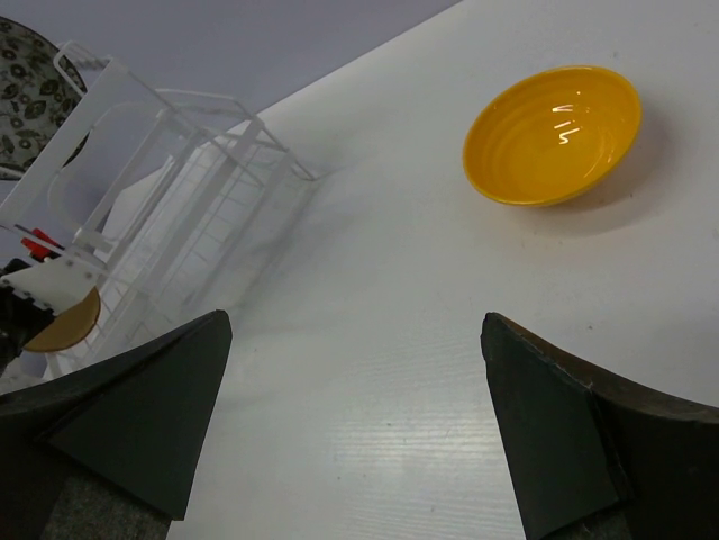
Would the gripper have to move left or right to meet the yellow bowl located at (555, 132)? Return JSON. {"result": "right"}
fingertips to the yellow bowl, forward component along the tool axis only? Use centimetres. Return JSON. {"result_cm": 23.8}
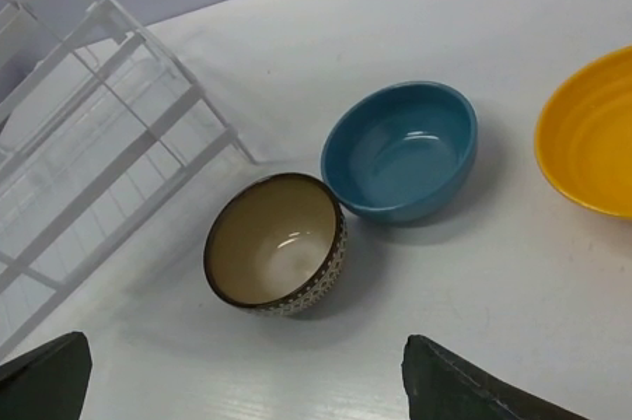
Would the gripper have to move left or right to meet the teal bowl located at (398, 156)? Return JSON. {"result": "right"}
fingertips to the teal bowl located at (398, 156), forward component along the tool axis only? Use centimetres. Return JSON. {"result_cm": 27.9}
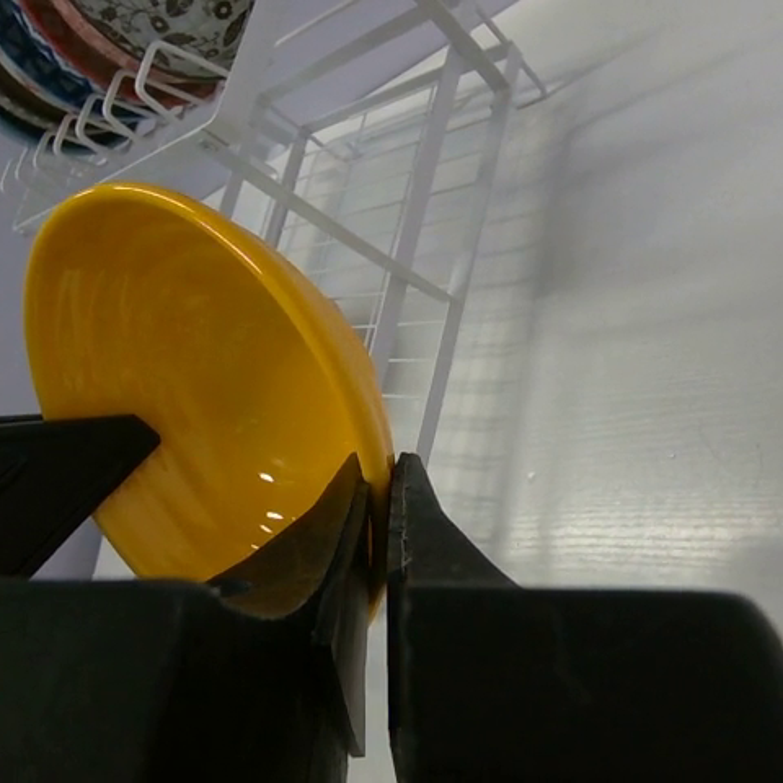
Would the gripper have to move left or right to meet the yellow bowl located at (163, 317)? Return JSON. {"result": "left"}
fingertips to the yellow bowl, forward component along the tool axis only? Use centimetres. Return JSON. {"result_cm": 5.4}
